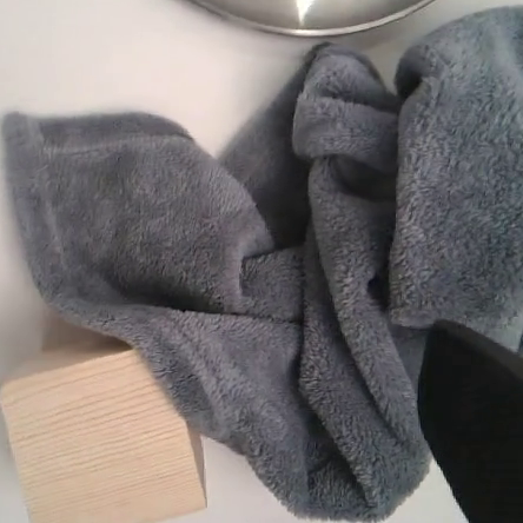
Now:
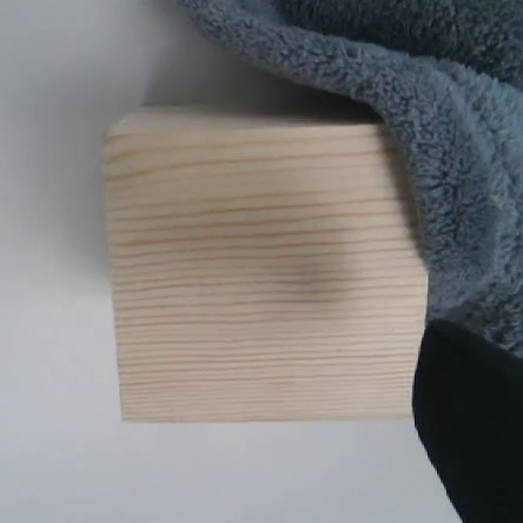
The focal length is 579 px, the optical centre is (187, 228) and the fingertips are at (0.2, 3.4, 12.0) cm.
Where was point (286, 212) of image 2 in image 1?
[101, 403]
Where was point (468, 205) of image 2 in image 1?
[181, 381]
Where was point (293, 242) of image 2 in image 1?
[109, 418]
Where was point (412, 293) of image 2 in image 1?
[180, 433]
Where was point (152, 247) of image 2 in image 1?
[36, 438]
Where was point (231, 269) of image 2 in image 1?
[81, 441]
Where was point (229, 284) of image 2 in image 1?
[81, 450]
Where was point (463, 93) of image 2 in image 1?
[171, 325]
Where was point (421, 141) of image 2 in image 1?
[147, 356]
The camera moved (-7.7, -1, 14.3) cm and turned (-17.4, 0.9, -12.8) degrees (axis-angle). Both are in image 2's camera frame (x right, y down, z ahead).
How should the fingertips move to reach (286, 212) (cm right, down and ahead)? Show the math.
Match in image 1: (101, 403)
Lens distortion: small
Corrected for the turn = (101, 403) rotated by (17.4, -0.9, 12.8) degrees = (79, 200)
Disparity in x = 79 − 286 = -207 px
Pixels from centre = 79 − 187 = -108 px
Depth = (focal length × move right − pixels from centre × move ahead) ÷ disparity = (579 × (-7.7) − (-108) × 14.3) ÷ (-207) = (-4458.3 − (-1544.4)) ÷ (-207) = -2913.9 ÷ (-207) = 14.1 cm
Right of the camera = (x − centre x) × depth ÷ focal length = (286 − 187) × 14.1 ÷ 579 = 2.4 cm
Down from the camera = (y − centre y) × depth ÷ focal length = (212 − 228) × 14.1 ÷ 579 = -0.4 cm
From the fingertips = (right, down, depth) − fingertips = (2.4, -0.4, 14.1) − (0.2, 3.4, 12.0) = (2.2, -3.8, 2.1) cm
Between the fingers? no
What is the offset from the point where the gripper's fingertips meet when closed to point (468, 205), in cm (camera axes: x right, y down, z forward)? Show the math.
Match in image 1: (181, 381)
Lens distortion: small
Corrected for the turn = (181, 381) rotated by (17.4, -0.9, 12.8) degrees = (159, 197)
Disparity in x = 159 − 468 = -309 px
Pixels from centre = 159 − 187 = -28 px
Depth = (focal length × move right − pixels from centre × move ahead) ÷ disparity = (579 × (-7.7) − (-28) × 14.3) ÷ (-309) = (-4458.3 − (-400.4)) ÷ (-309) = -4057.9 ÷ (-309) = 13.1 cm
Right of the camera = (x − centre x) × depth ÷ focal length = (468 − 187) × 13.1 ÷ 579 = 6.4 cm
Down from the camera = (y − centre y) × depth ÷ focal length = (205 − 228) × 13.1 ÷ 579 = -0.5 cm
From the fingertips = (right, down, depth) − fingertips = (6.4, -0.5, 13.1) − (0.2, 3.4, 12.0) = (6.2, -3.9, 1.1) cm
Between the fingers? no
